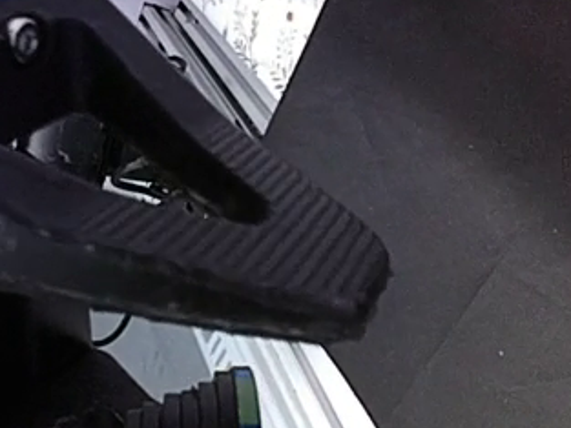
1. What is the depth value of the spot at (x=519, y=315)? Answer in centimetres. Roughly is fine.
24 cm
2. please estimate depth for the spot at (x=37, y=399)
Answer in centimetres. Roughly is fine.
13 cm
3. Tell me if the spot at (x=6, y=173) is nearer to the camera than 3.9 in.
yep
